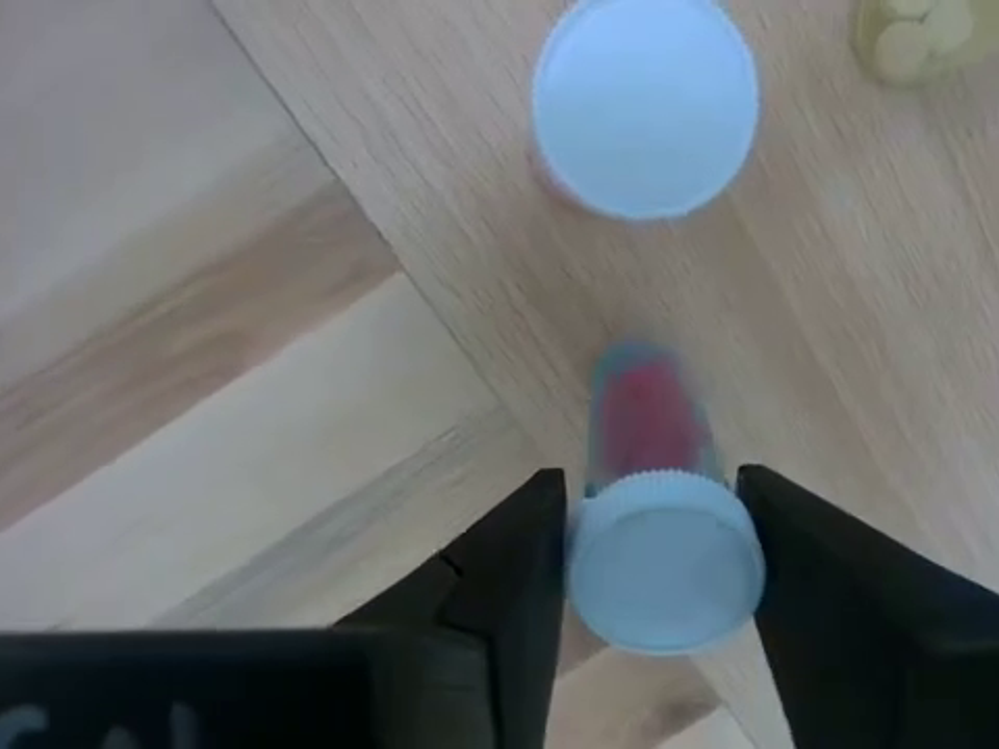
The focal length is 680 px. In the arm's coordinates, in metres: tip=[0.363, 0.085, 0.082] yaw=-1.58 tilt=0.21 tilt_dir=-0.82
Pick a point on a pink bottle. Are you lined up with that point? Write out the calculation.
Pink bottle: pixel (650, 500)
Where the gripper would land: (651, 498)
Gap right in the image ≈ -0.006 m
Gap up in the image ≈ 0.009 m
Image right, in the arm's axes = (cos(yaw), sin(yaw)) = (cos(-1.58), sin(-1.58)) = (-0.009, -1.000)
Image up, in the arm's axes = (-sin(yaw), cos(yaw)) = (1.000, -0.009)
Move = gap right * image right + gap up * image up = -0.006 * (-0.009, -1.000) + 0.009 * (1.000, -0.009) = (0.009, 0.006) m
Goal = tip + move = (0.363, 0.085) + (0.009, 0.006) = (0.372, 0.091) m
Length of the move = sqrt(0.009^2 + 0.006^2) = 0.011 m
Lined up (within 0.02 m)? 0.011 < 0.02, so yes
